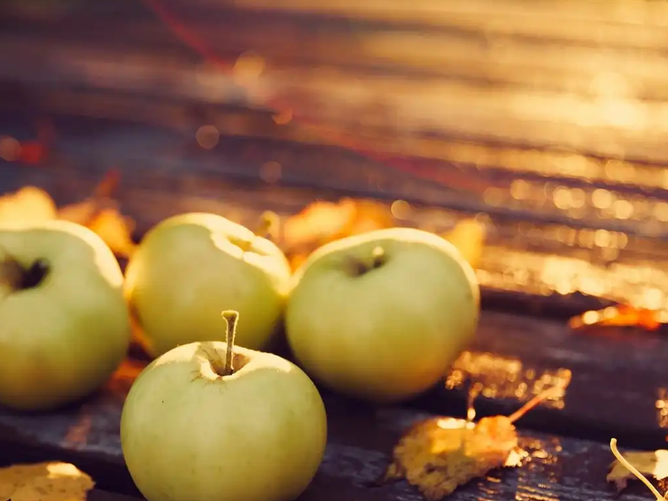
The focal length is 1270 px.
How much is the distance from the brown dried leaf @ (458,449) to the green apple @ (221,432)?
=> 9.5 cm
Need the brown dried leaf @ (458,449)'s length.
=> 7.2 cm
